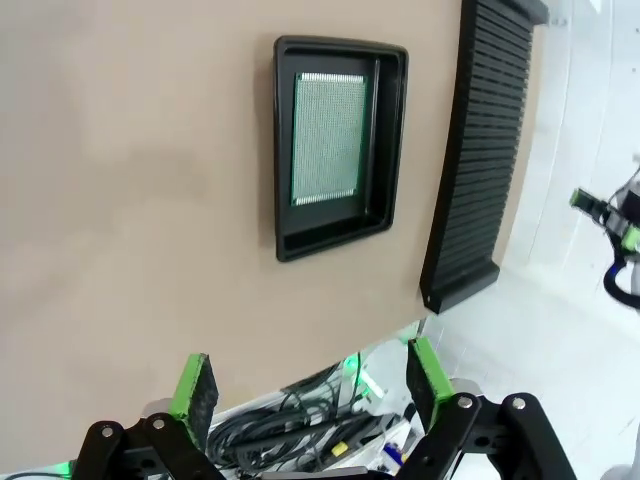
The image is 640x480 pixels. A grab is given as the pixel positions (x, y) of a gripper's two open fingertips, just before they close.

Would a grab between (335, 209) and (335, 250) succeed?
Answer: Yes

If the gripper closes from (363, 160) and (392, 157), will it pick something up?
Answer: Yes

